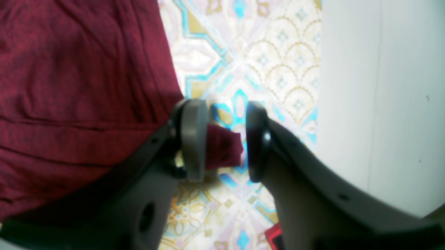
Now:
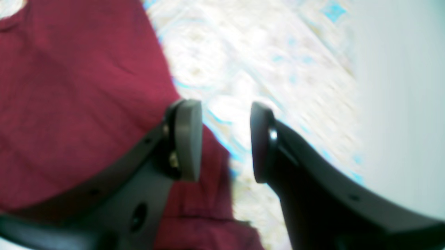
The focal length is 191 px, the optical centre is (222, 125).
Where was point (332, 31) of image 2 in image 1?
out of view
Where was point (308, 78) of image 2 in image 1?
[261, 13]
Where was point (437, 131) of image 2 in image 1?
[397, 84]
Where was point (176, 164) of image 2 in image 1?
on the gripper
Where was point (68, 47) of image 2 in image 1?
out of view
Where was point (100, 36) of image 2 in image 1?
out of view
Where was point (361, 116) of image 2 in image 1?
[324, 67]
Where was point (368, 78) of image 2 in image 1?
[336, 16]
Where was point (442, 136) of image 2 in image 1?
[402, 90]
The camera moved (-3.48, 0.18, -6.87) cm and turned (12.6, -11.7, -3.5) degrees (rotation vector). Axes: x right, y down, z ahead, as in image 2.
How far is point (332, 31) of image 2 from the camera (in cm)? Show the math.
Match in image 1: out of view, so can't triangulate
Depth by eye: about 25.0 cm
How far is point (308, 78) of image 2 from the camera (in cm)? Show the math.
Match in image 1: (261, 13)
Lens distortion: small
With the camera's turn undone = (261, 13) rotated by (-12.6, 11.7, 3.5) degrees = (304, 62)
Disparity in y = 62 - 78 = -16 px
Pixels from centre = 62 - 125 = -63 px
Depth = (focal length * move down - pixels from centre * move ahead) / disparity = (191 * 0.18 - (-63) * (-6.87)) / (-16) = (34.38 - 432.81) / (-16) = -398.43 / (-16) = 24.9 cm
